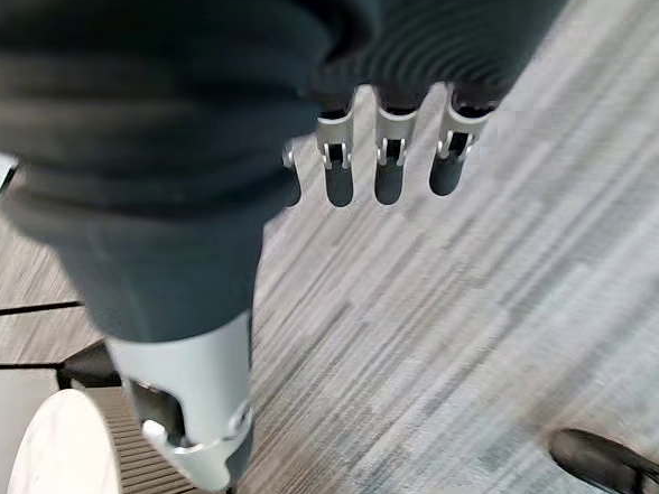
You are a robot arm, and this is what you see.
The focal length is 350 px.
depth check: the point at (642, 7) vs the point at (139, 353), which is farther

The point at (642, 7)

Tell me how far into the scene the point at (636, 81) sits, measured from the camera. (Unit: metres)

0.589 metres

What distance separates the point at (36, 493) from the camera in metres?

0.653 metres

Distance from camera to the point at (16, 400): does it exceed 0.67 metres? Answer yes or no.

Yes

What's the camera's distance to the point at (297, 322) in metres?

0.803 metres

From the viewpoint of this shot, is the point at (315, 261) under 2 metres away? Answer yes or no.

Yes

